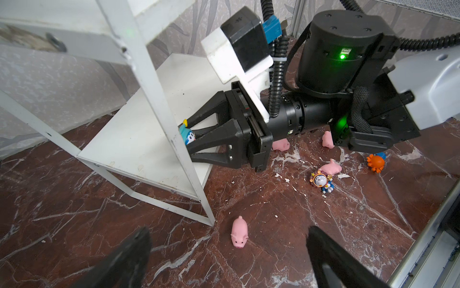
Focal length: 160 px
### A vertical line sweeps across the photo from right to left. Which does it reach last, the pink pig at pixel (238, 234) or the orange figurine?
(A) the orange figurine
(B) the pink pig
B

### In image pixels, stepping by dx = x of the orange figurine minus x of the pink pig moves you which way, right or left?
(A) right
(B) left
A

